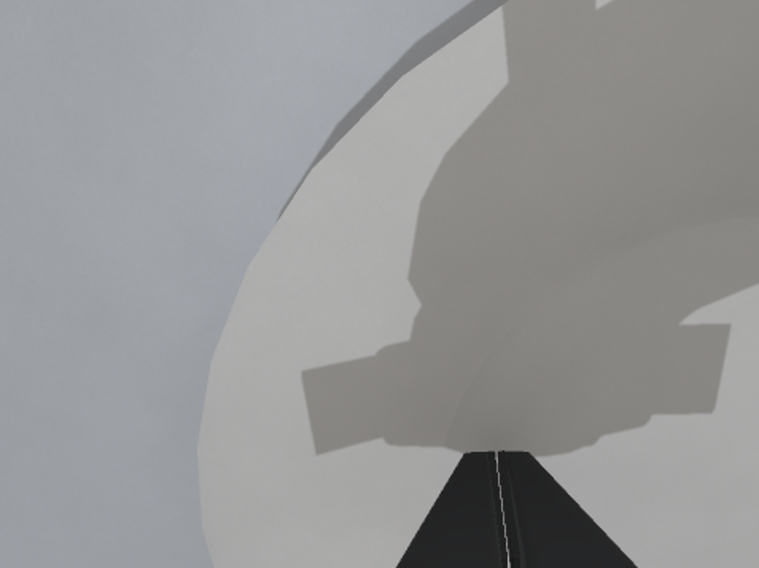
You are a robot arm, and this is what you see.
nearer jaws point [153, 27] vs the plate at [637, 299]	The plate
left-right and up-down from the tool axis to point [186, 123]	Left: 3 inches / up: 3 inches
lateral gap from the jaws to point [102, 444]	Left: 4 inches
